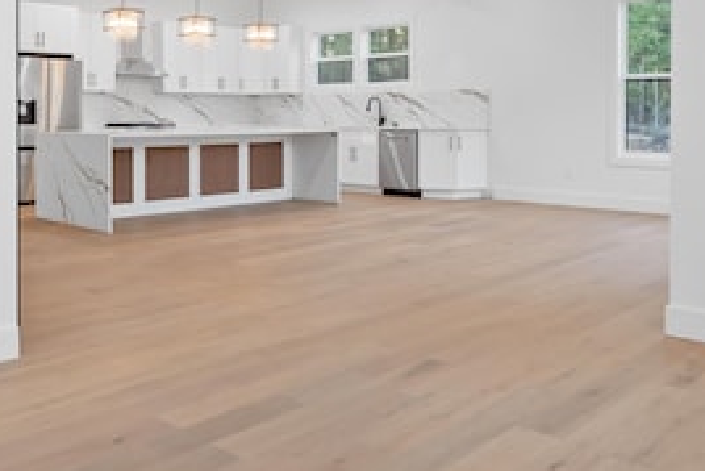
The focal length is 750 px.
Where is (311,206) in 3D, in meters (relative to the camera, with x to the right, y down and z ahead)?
(-0.46, -0.35, 8.18)

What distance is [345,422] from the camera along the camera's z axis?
2.62 m

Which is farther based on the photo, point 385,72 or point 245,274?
point 385,72

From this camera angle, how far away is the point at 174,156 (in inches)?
290

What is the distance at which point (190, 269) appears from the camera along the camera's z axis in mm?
4948

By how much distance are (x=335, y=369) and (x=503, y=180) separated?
20.8ft

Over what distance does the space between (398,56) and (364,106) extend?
0.82 meters

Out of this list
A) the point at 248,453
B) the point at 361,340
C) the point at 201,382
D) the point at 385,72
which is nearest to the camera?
the point at 248,453

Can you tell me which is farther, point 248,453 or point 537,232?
point 537,232

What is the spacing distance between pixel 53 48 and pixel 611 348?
24.1 ft

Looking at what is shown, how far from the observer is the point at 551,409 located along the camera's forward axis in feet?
9.02

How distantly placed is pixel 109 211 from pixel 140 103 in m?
3.92

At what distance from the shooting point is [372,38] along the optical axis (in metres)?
10.2

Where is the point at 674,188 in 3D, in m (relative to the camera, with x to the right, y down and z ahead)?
(1.51, -0.24, 3.57)

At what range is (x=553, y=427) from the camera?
2.60m

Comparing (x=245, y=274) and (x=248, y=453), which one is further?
(x=245, y=274)

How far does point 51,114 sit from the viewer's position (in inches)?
338

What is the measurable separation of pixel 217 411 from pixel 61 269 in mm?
2730

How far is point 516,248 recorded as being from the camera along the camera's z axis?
582cm

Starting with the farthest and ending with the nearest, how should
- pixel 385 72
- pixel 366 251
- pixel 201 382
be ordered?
pixel 385 72 → pixel 366 251 → pixel 201 382

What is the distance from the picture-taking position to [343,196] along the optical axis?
9.41 metres

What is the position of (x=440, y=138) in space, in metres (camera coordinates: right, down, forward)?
(1.05, -1.20, 8.94)

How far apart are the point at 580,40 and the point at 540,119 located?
0.99m
